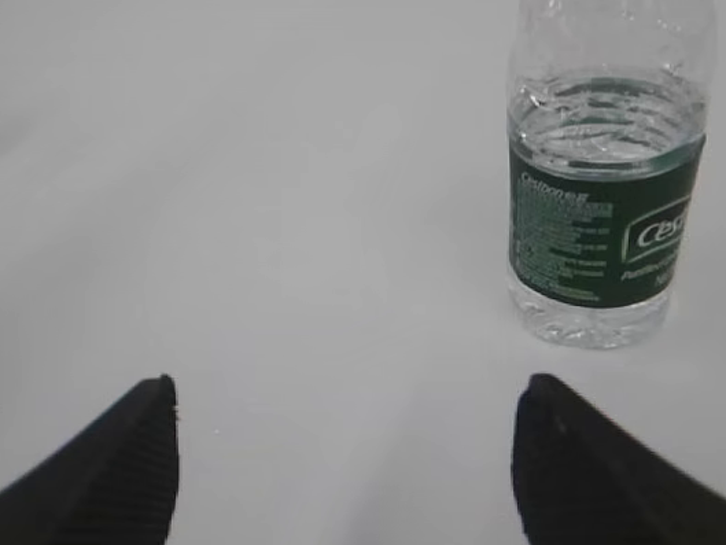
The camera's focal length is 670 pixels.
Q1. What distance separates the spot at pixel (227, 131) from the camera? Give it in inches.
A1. Its depth is about 16.8 in.

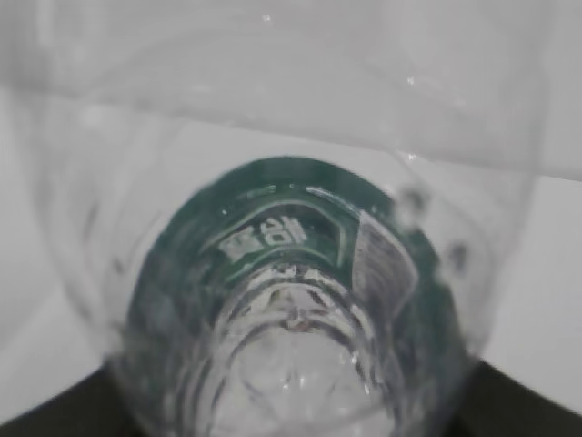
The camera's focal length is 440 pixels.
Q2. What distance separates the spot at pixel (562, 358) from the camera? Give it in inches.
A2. Its depth is about 13.7 in.

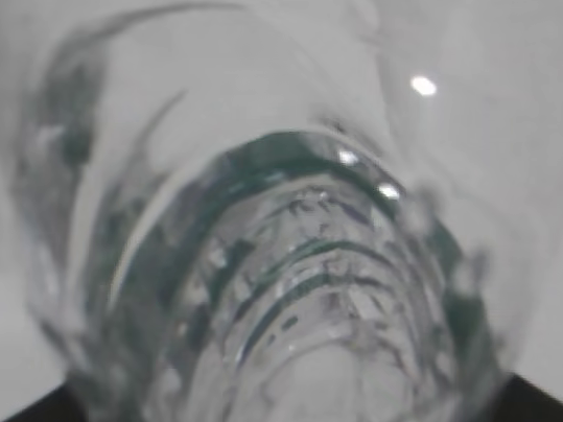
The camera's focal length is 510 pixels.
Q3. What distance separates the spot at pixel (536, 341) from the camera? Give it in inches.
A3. Its depth is about 17.3 in.

